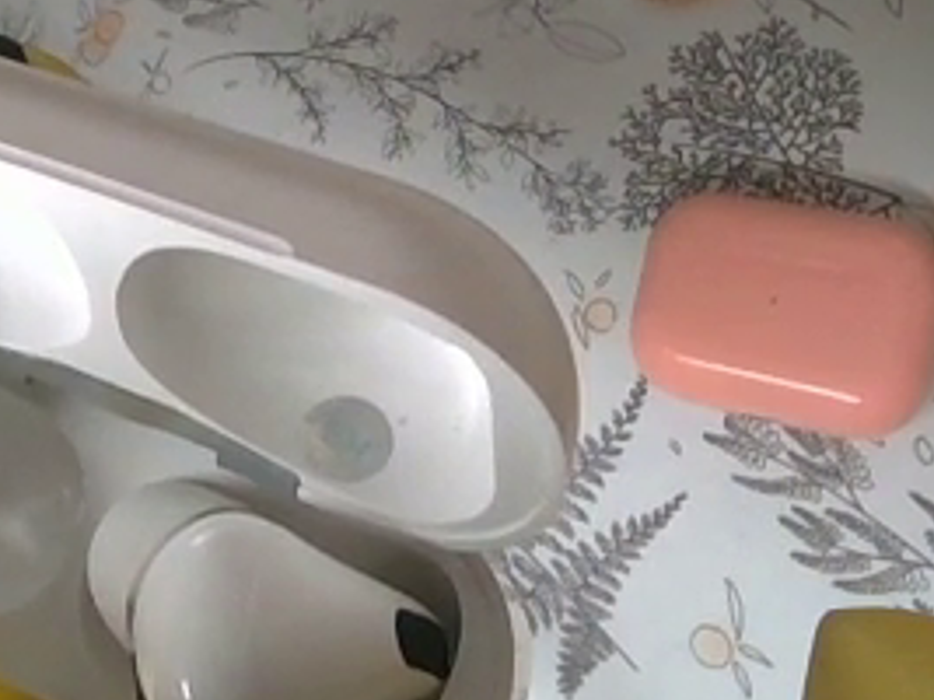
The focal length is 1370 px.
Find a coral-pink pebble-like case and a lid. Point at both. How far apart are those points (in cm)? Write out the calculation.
Coral-pink pebble-like case: pixel (792, 316), depth ≈ 27.0 cm
Lid: pixel (85, 222), depth ≈ 8.4 cm
Offset across the image ≈ 11.6 cm
Depth offset = 27.0 - 8.4 = 18.6 cm
Distance = sqrt(offset across the image^2 + depth offset^2) = sqrt(11.6^2 + 18.6^2) = 21.9 cm
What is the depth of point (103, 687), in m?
0.099
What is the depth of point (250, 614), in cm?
9.1
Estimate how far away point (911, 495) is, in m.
0.268
